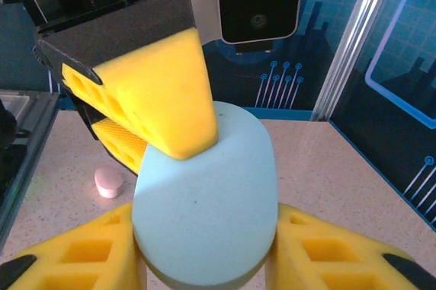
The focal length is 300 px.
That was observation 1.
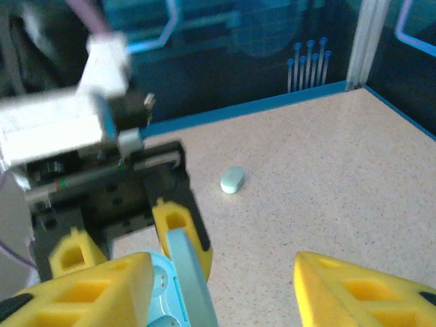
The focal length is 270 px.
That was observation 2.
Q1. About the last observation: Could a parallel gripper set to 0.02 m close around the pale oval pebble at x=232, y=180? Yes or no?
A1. no

